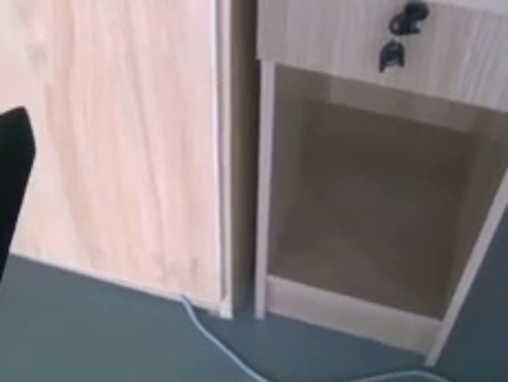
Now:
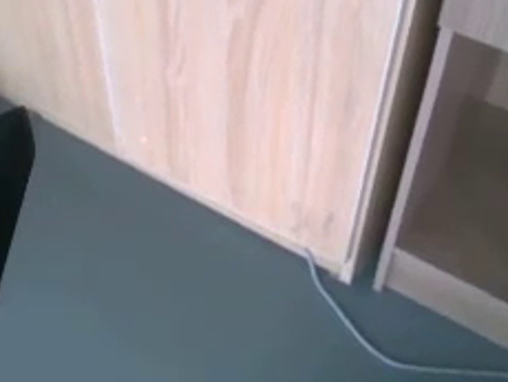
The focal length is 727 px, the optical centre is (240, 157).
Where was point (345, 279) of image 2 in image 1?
[226, 315]
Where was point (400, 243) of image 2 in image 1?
[272, 271]
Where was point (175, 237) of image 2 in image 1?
[39, 312]
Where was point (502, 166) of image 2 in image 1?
[355, 166]
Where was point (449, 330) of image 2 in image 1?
[337, 342]
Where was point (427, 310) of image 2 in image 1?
[312, 327]
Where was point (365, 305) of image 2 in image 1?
[251, 337]
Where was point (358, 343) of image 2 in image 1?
[251, 379]
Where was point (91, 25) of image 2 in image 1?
out of view
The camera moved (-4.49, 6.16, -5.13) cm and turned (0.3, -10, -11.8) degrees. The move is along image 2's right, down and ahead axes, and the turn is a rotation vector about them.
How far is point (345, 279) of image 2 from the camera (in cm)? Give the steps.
Same point in image 1: (226, 315)
Lens distortion: small
With the camera's turn undone = (226, 315) rotated by (-0.3, 10, 11.8) degrees = (320, 327)
Disparity in y = 327 - 279 = 48 px
Pixels from centre = 327 - 157 = 170 px
Depth = (focal length × move down - pixels from centre × move ahead) / disparity = (727 × 6.16 - 170 × (-5.13)) / 48 = (4478.32 - (-872.1)) / 48 = 5350.42 / 48 = 111.5 cm
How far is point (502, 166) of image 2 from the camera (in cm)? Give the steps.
Same point in image 1: (355, 166)
Lens distortion: small
With the camera's turn undone = (355, 166) rotated by (-0.3, 10, 11.8) degrees = (484, 208)
Disparity in y = 208 - 166 = 42 px
Pixels from centre = 208 - 157 = 51 px
Depth = (focal length × move down - pixels from centre × move ahead) / disparity = (727 × 6.16 - 51 × (-5.13)) / 42 = (4478.32 - (-261.63)) / 42 = 4739.95 / 42 = 112.9 cm
